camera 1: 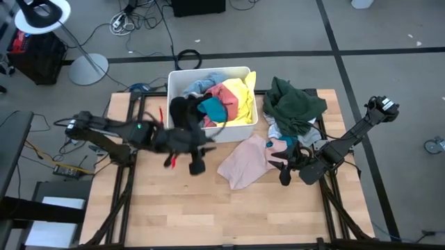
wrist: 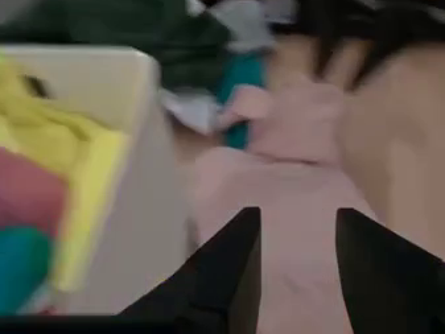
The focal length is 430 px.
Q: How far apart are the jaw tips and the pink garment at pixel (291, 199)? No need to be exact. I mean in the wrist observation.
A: around 36 cm
